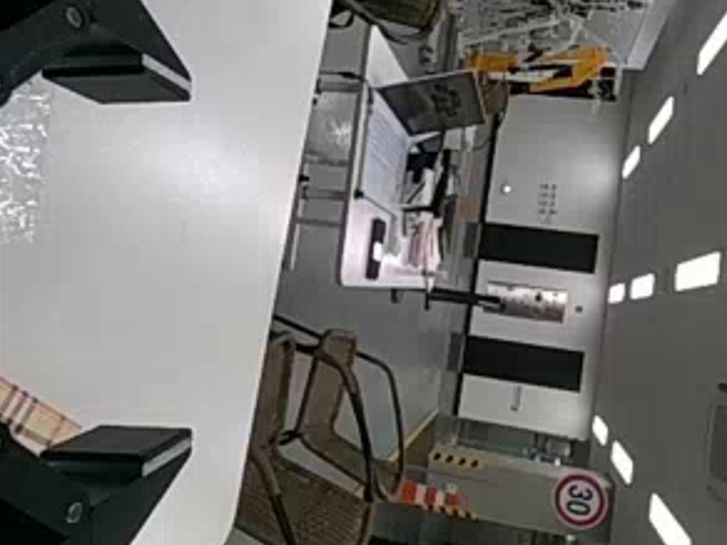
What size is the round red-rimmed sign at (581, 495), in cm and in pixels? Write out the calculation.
Real span ≈ 44.3 cm
Edge pixels: (581, 474), (581, 528)
Apparent span = 528 - 474 = 54 px
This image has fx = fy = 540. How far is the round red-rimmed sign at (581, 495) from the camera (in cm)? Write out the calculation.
Depth = focal length * real span / apparent span = 540 * 44.3 / 54 = 443.0 cm
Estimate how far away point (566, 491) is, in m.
4.492
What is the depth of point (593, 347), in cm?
952.9
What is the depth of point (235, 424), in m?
0.591
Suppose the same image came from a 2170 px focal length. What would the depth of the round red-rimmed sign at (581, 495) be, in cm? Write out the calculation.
Depth = focal length * real span / apparent span = 2170 * 44.3 / 54 = 1780.2 cm
